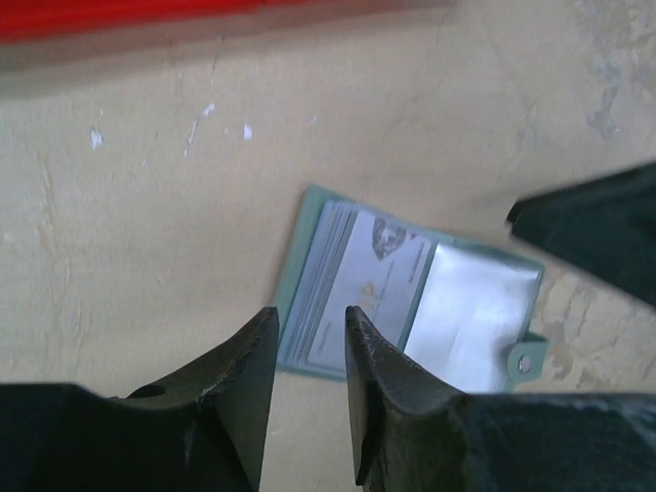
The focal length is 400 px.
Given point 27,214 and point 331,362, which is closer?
point 27,214

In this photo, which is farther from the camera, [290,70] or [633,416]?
[290,70]

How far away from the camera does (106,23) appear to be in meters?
0.176

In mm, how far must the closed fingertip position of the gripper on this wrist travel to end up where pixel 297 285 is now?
67

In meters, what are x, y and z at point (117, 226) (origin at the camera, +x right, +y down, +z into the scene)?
(-0.103, -0.011, 0.190)

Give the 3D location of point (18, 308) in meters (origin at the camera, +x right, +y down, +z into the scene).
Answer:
(-0.142, 0.026, 0.178)

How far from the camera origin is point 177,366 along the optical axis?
20.4cm

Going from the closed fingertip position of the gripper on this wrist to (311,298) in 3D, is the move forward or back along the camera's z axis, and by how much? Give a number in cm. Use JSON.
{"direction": "forward", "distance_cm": 6.6}

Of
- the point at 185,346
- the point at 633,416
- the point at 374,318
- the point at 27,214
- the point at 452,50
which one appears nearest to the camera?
the point at 633,416

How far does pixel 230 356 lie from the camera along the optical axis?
95 mm

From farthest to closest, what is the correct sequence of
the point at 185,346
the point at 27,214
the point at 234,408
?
the point at 185,346, the point at 27,214, the point at 234,408

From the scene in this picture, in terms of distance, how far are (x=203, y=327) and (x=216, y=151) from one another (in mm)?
91

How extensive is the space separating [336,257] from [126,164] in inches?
4.46

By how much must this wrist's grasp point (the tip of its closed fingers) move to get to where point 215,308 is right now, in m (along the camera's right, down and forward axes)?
(-0.053, 0.006, 0.061)

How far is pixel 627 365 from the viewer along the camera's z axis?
332 mm

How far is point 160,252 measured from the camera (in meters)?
0.197

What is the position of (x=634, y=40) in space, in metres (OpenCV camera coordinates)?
(0.236, -0.164, 0.309)

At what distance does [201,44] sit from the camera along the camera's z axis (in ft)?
0.649

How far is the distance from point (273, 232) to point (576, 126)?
241 mm

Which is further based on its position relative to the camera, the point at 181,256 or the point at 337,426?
the point at 337,426

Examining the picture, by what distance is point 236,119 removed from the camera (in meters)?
0.206

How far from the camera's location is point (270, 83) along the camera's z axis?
0.211 m

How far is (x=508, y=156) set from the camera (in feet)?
0.892

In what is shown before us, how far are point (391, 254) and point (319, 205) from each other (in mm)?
49

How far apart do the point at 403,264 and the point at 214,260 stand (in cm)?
10.4

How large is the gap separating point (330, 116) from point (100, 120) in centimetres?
11.5

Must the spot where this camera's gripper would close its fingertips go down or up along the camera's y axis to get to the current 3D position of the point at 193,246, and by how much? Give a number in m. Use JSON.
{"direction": "up", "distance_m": 0.026}
